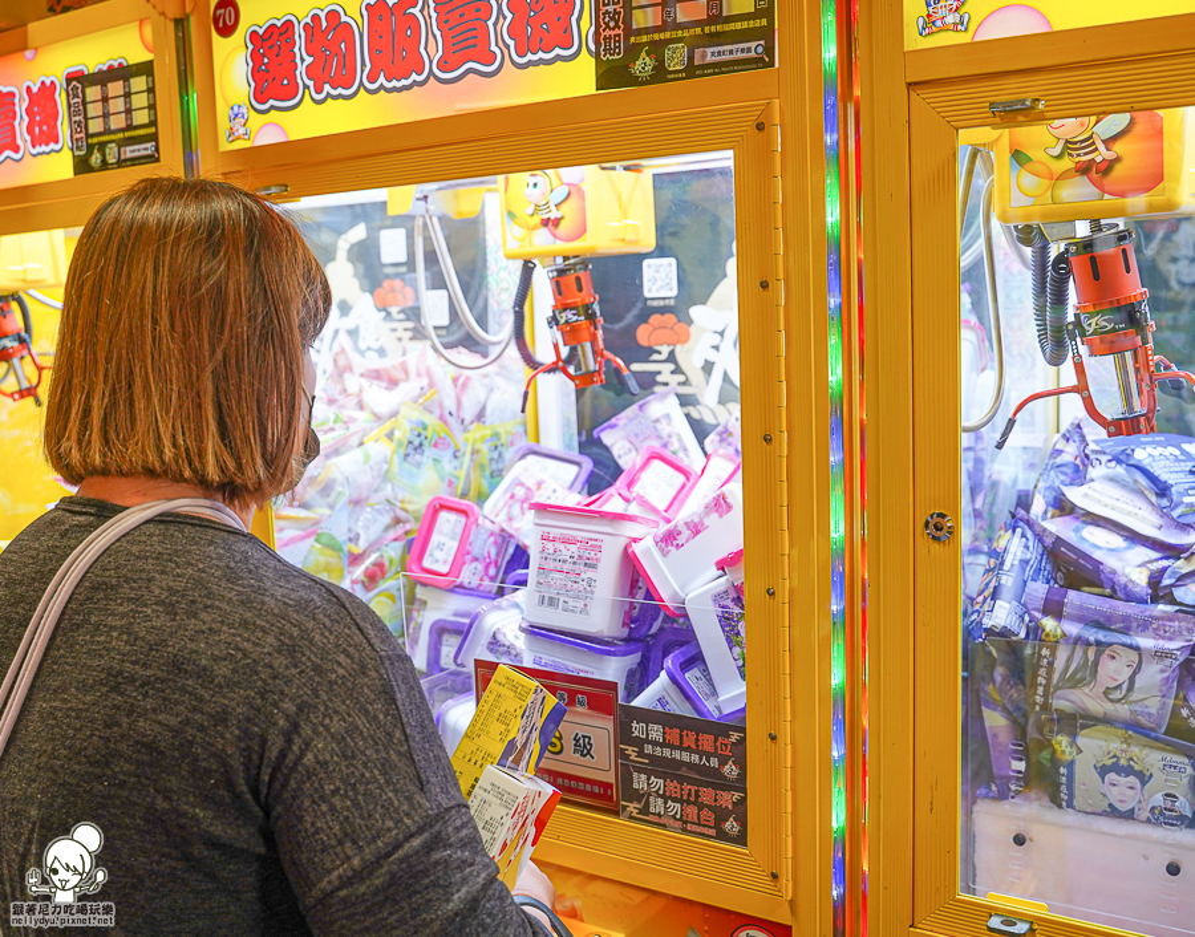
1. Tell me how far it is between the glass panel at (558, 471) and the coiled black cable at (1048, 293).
Roughly 0.66 metres.
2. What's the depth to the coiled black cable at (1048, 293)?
Roughly 1.61 metres.
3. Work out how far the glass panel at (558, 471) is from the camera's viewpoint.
Roughly 1.98 metres.
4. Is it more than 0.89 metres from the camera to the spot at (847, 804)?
Yep.
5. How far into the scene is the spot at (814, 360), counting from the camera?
Roughly 1.63 metres.
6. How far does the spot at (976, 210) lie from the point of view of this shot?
Roughly 1.62 metres.
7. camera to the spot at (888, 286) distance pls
Roughly 1.61 metres.
